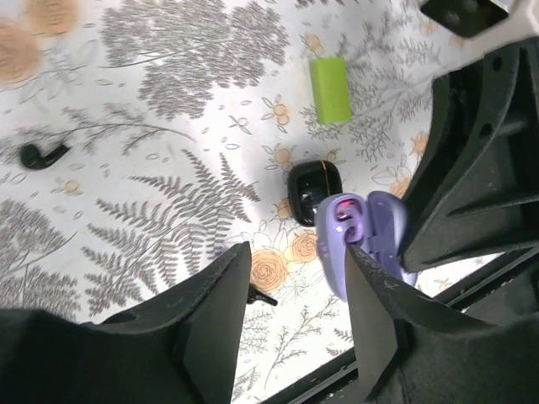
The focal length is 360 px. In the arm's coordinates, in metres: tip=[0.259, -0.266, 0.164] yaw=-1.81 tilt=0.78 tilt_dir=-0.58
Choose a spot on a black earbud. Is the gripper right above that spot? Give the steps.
Black earbud: at (33, 160)
Spot straight below the gripper: (239, 202)
Error right in the picture ~ -0.137 m
Error up in the picture ~ 0.035 m
Picture right, in the arm's axes = (cos(yaw), sin(yaw)) = (cos(-1.81), sin(-1.81)) = (-0.237, -0.972)
Picture up, in the arm's axes = (-sin(yaw), cos(yaw)) = (0.972, -0.237)
Move = error right * picture right + error up * picture up = -0.137 * (-0.237, -0.972) + 0.035 * (0.972, -0.237) = (0.066, 0.125) m
Target = tip + move = (0.259, -0.266) + (0.066, 0.125) = (0.325, -0.141) m
Distance to move = sqrt(0.066**2 + 0.125**2) = 0.141 m
Lined up (within 0.02 m)? 0.141 >= 0.02, so no
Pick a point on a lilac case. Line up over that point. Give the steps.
Lilac case: at (375, 216)
Spot straight below the gripper: (239, 202)
Error right in the picture ~ 0.056 m
Error up in the picture ~ 0.005 m, ignoring height (the point only appears below the landing spot because of the viewpoint)
Picture right, in the arm's axes = (cos(yaw), sin(yaw)) = (cos(-1.81), sin(-1.81)) = (-0.237, -0.972)
Picture up, in the arm's axes = (-sin(yaw), cos(yaw)) = (0.972, -0.237)
Move = error right * picture right + error up * picture up = 0.056 * (-0.237, -0.972) + 0.005 * (0.972, -0.237) = (-0.008, -0.056) m
Target = tip + move = (0.259, -0.266) + (-0.008, -0.056) = (0.251, -0.322) m
Distance to move = sqrt((-0.008)**2 + (-0.056)**2) = 0.057 m
Lined up before the move (within 0.02 m)? 0.057 >= 0.02, so no
